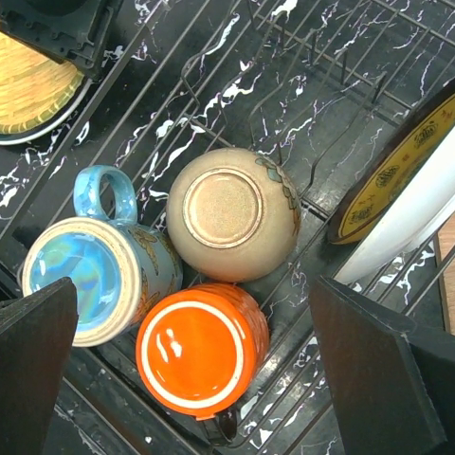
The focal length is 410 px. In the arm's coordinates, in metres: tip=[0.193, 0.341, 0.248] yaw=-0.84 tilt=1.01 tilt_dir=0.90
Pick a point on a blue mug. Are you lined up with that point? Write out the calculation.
Blue mug: at (117, 256)
Going straight down, the gripper lands at: (253, 280)
Error right in the picture ≈ -0.074 m
Error up in the picture ≈ 0.017 m
Picture right, in the arm's axes = (cos(yaw), sin(yaw)) = (cos(-0.84), sin(-0.84)) = (0.667, -0.745)
Picture up, in the arm's axes = (-sin(yaw), cos(yaw)) = (0.745, 0.667)
Move = error right · picture right + error up · picture up = -0.074 · (0.667, -0.745) + 0.017 · (0.745, 0.667) = (-0.037, 0.066) m
Goal = tip + move = (0.193, 0.341) + (-0.037, 0.066) = (0.156, 0.407) m
Length of the move = √((-0.037)² + 0.066²) = 0.076 m
Lined up (within 0.02 m)? 0.076 ≥ 0.02, so no
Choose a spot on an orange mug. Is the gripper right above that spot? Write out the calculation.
Orange mug: at (203, 334)
Going straight down, the gripper lands at: (253, 280)
Error right in the picture ≈ -0.026 m
Error up in the picture ≈ -0.034 m
Picture right, in the arm's axes = (cos(yaw), sin(yaw)) = (cos(-0.84), sin(-0.84)) = (0.667, -0.745)
Picture up, in the arm's axes = (-sin(yaw), cos(yaw)) = (0.745, 0.667)
Move = error right · picture right + error up · picture up = -0.026 · (0.667, -0.745) + (-0.034) · (0.745, 0.667) = (-0.043, -0.003) m
Goal = tip + move = (0.193, 0.341) + (-0.043, -0.003) = (0.150, 0.338) m
Length of the move = √((-0.043)² + (-0.003)²) = 0.043 m
Lined up (within 0.02 m)? 0.043 ≥ 0.02, so no
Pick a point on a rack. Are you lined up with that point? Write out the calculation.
Rack: at (318, 71)
Going straight down, the gripper lands at: (253, 280)
Error right in the picture ≈ 0.057 m
Error up in the picture ≈ 0.189 m
Picture right, in the arm's axes = (cos(yaw), sin(yaw)) = (cos(-0.84), sin(-0.84)) = (0.667, -0.745)
Picture up, in the arm's axes = (-sin(yaw), cos(yaw)) = (0.745, 0.667)
Move = error right · picture right + error up · picture up = 0.057 · (0.667, -0.745) + 0.189 · (0.745, 0.667) = (0.179, 0.084) m
Goal = tip + move = (0.193, 0.341) + (0.179, 0.084) = (0.372, 0.425) m
Length of the move = √(0.179² + 0.084²) = 0.198 m
Lined up (within 0.02 m)? 0.198 ≥ 0.02, so no
